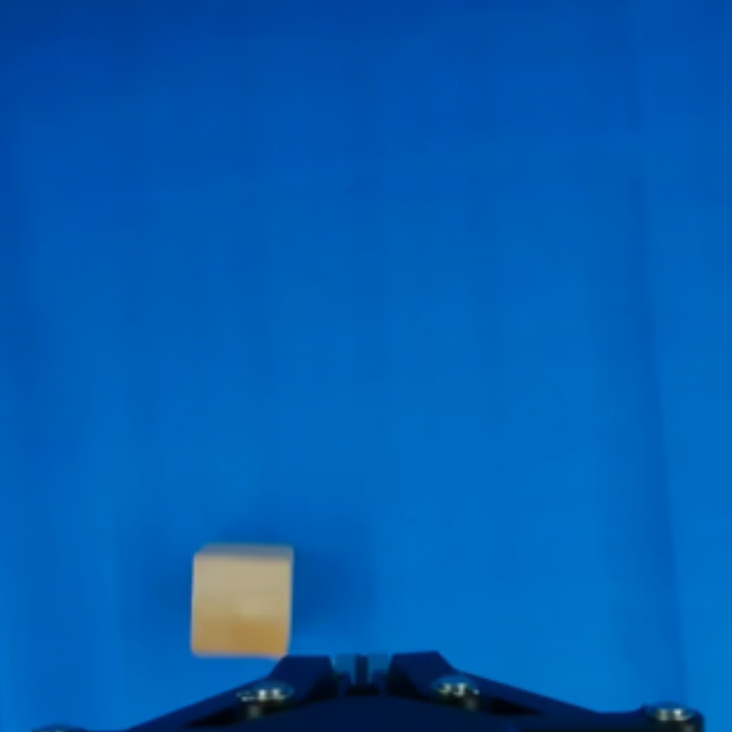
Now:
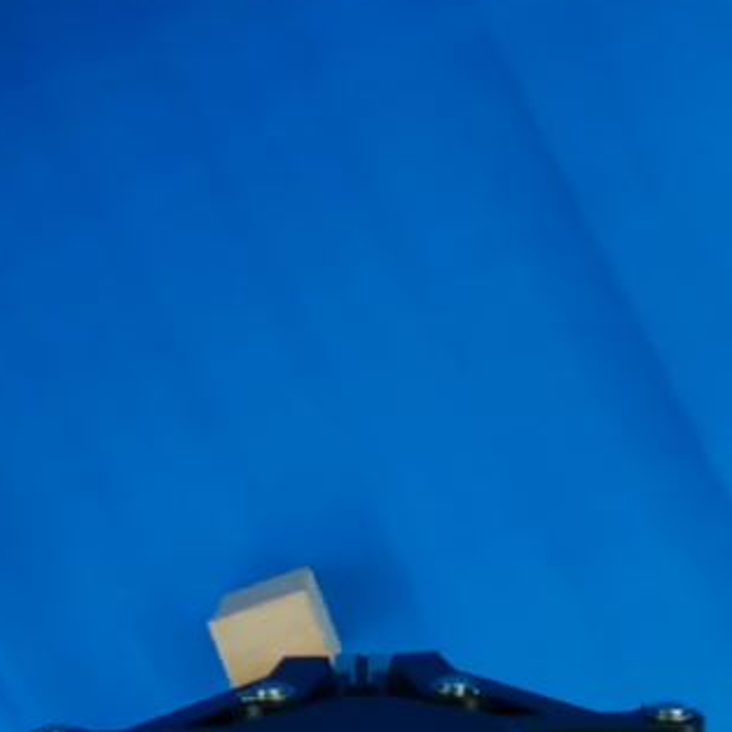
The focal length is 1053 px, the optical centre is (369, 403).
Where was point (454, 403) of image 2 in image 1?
[497, 390]
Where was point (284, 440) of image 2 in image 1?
[326, 417]
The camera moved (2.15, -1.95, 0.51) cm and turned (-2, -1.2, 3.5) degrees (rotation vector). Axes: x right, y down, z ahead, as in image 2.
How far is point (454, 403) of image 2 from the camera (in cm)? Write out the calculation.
Match in image 1: (497, 390)
Lens distortion: small
With the camera's turn undone = (497, 390) rotated by (2, 1.2, -3.5) degrees = (517, 345)
Parallax in x = 517 - 454 = 63 px
Pixels from centre = 517 - 369 = 148 px
Depth = (focal length * move right - pixels from centre * move ahead) / parallax = (1053 * 2.15 - 148 * 0.51) / 63 = (2263.95 - 75.48) / 63 = 2188.47 / 63 = 34.7 cm
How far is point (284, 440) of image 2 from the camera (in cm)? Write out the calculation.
Match in image 1: (326, 417)
Lens distortion: small
With the camera's turn undone = (326, 417) rotated by (2, 1.2, -3.5) degrees = (348, 382)
Parallax in x = 348 - 284 = 64 px
Pixels from centre = 348 - 369 = -21 px
Depth = (focal length * move right - pixels from centre * move ahead) / parallax = (1053 * 2.15 - (-21) * 0.51) / 64 = (2263.95 - (-10.71)) / 64 = 2274.66 / 64 = 35.5 cm
